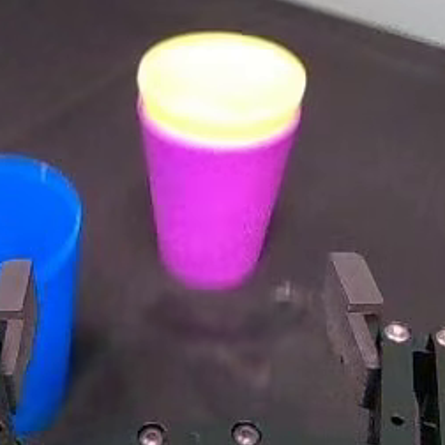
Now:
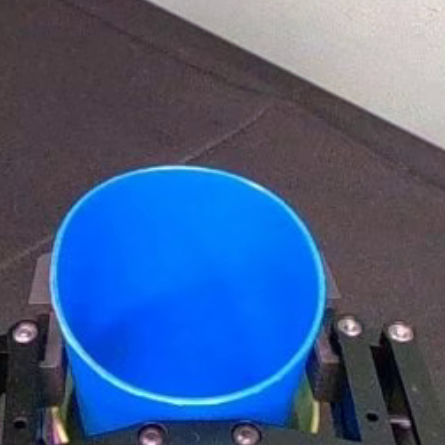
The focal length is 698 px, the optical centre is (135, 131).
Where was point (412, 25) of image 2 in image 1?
out of view
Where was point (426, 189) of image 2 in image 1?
[351, 49]
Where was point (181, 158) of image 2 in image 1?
hidden
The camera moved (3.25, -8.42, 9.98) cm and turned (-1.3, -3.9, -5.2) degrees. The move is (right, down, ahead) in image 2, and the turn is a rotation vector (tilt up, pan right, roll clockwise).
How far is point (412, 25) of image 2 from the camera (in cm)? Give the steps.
In image 1: out of view, so can't triangulate
Depth ≈ 68.1 cm
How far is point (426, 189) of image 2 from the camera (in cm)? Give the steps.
In image 1: (351, 49)
Lens distortion: small
Without the rotation = (351, 49) rotated by (1.3, 3.9, 5.2) degrees = (412, 53)
Shift in y = 53 - 189 = -136 px
Pixels from centre = 53 - 131 = -78 px
Depth = (focal length × move down - pixels from centre × move ahead) / shift = (698 × (-8.42) - (-78) × 9.98) / (-136) = (-5877.16 - (-778.44)) / (-136) = -5098.72 / (-136) = 37.5 cm
